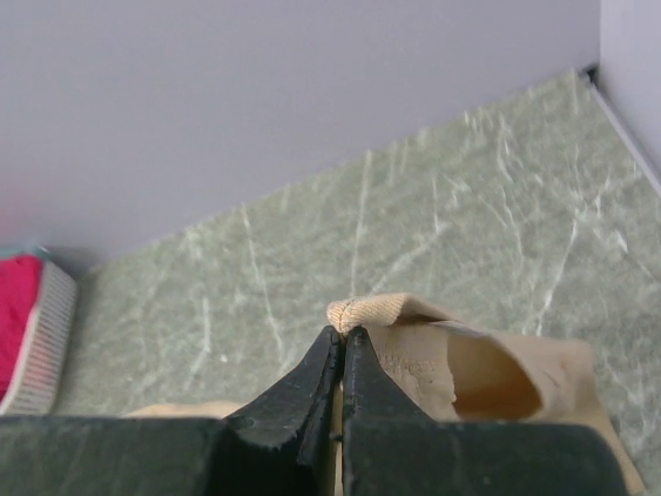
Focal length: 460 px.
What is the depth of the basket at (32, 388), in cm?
77.4
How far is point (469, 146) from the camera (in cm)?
68.1
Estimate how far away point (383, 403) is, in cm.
8.5
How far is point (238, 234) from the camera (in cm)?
78.4
